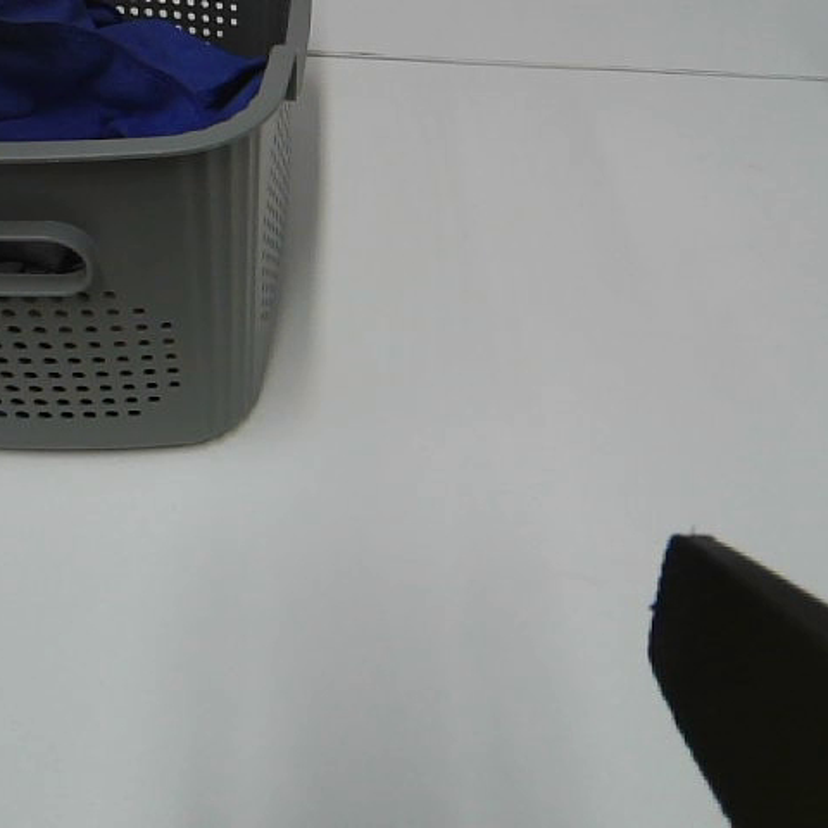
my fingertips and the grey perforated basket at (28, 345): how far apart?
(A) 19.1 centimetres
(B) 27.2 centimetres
B
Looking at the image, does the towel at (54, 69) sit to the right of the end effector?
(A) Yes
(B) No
B
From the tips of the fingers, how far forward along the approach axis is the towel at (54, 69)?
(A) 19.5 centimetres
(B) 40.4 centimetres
B
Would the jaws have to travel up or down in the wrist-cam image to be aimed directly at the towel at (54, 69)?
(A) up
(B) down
A
